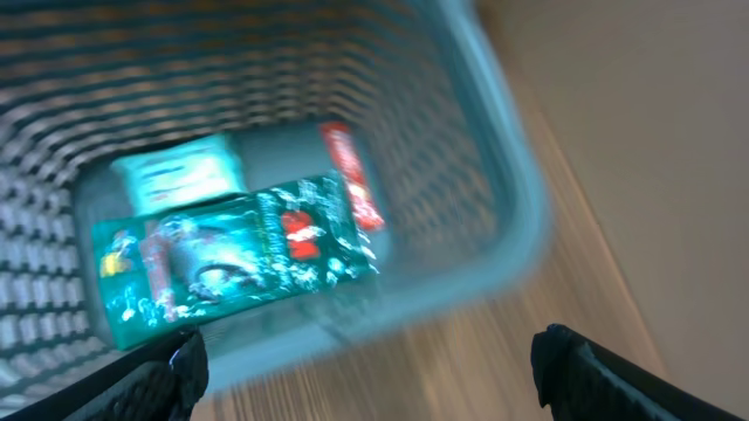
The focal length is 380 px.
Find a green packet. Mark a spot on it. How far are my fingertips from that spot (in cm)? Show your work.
Where the fingertips would meet: at (371, 345), depth ≈ 9.5 cm
Green packet: at (204, 262), depth ≈ 43.3 cm
Forward = object depth - fingertip depth = 43.3 - 9.5 = 33.8 cm
Right of the fingertips ≈ -19.5 cm
Down from the fingertips ≈ 2.5 cm
Total distance = √(forward² + right² + down²) = √(33.8² + (-19.5)² + 2.5²) = 39.1 cm
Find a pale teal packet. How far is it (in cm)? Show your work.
Location: (185, 174)
Edges: (172, 148), (185, 205)
Size in the image = √((185 - 172)² + (205 - 148)²) = 58 px
Physical size ≈ 7.1 cm
Depth = focal length × physical size / size in the image = 380 × 7.1 / 58 = 46.5 cm
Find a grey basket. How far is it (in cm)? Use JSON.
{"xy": [134, 75], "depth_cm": 34.5}
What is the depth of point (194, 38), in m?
0.328
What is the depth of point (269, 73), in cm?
40.6
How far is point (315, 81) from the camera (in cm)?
44.4
